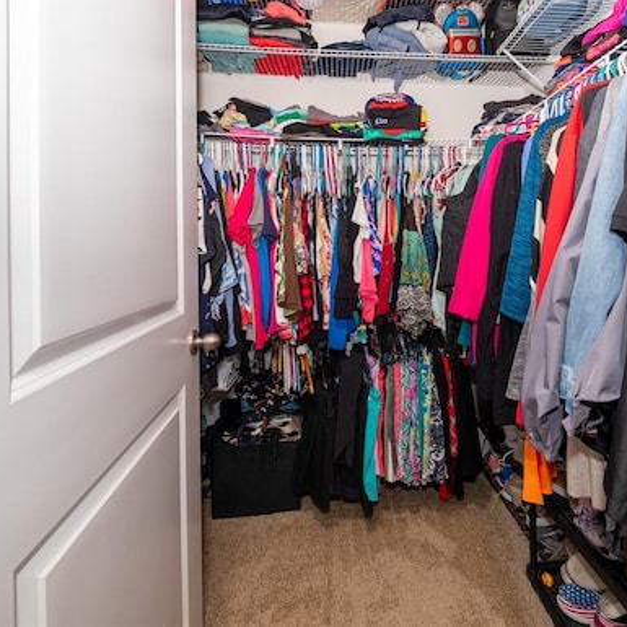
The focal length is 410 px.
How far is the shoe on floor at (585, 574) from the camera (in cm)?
124.1
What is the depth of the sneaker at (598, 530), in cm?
100.2
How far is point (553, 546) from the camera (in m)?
1.490
